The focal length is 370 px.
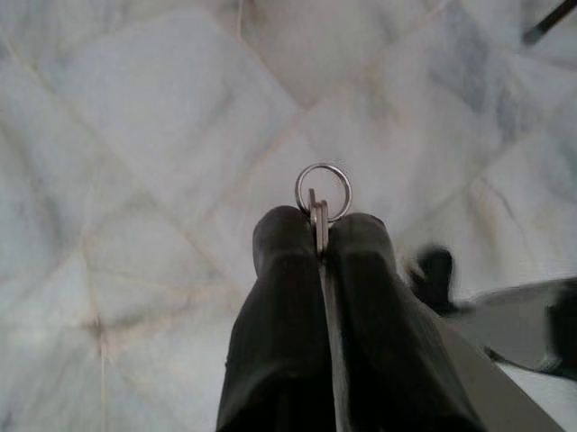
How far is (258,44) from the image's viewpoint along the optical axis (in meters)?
0.625

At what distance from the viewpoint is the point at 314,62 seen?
63.1 centimetres

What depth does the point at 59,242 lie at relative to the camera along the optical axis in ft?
1.975

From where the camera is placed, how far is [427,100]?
64.4cm

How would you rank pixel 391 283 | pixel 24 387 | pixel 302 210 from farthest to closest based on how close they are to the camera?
1. pixel 24 387
2. pixel 302 210
3. pixel 391 283

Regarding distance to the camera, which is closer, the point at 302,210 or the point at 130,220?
the point at 302,210

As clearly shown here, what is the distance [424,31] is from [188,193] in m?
0.501

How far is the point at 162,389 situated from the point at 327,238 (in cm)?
64.4

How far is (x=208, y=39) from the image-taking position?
0.620 m

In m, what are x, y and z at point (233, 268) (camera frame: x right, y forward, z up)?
(-0.100, 0.625, -0.089)

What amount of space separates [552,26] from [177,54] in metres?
0.634

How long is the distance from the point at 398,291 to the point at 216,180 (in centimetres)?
57.8

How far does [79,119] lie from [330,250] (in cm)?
65.7

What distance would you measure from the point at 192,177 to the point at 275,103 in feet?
0.627

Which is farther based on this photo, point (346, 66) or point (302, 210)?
point (346, 66)

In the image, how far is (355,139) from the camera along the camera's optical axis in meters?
0.636

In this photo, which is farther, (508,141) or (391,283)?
(508,141)

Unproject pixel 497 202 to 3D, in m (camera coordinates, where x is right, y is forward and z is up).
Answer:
(0.371, 0.656, 0.025)

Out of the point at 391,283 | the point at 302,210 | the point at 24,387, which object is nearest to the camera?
the point at 391,283

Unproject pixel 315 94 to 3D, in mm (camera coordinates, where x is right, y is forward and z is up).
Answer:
(40, 631, 213)

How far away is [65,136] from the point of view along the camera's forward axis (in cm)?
60.2

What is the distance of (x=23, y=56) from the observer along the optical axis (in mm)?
599

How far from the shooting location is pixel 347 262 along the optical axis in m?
0.074
